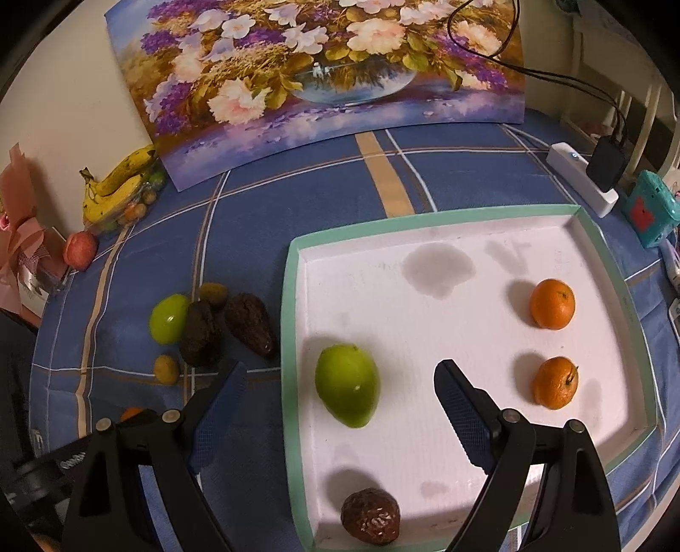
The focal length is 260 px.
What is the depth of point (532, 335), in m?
0.156
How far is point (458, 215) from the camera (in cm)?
19.1
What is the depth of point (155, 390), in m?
0.193
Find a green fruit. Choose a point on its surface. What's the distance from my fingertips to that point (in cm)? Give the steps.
Where the fingertips would meet: pixel (341, 363), depth ~ 12.9 cm
Green fruit: pixel (347, 391), depth ~ 13.8 cm
Ahead = object depth - fingertip depth = 13.8 - 12.9 = 0.9 cm
Right of the fingertips ~ 0.3 cm
Down from the fingertips ~ 1.9 cm
Distance = sqrt(ahead**2 + right**2 + down**2) = sqrt(0.9**2 + 0.3**2 + 1.9**2) = 2.1 cm
